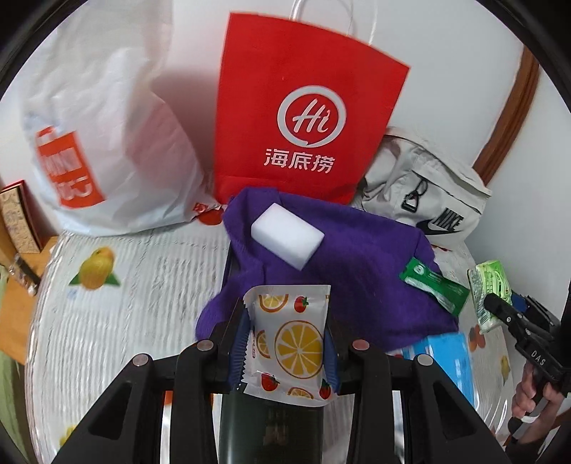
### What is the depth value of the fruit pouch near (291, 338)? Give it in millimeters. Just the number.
98

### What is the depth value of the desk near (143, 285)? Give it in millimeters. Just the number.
220

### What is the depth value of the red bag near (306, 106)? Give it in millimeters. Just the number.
218

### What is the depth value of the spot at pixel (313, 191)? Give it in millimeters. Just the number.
327

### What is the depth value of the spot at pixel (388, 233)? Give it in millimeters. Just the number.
350

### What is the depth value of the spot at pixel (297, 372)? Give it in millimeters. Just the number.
95

